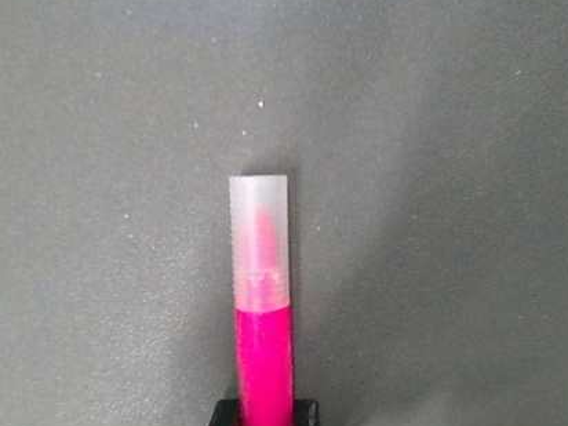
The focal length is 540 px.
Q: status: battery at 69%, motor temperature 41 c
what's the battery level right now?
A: the battery is at 69%.
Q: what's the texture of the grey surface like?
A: it has a fine, slightly pebbly grain with a few tiny pale specks scattered on it.
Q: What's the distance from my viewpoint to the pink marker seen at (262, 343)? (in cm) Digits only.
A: 14.0
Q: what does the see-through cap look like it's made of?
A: it looks like cloudy, translucent plastic.
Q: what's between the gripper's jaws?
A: a pink marker
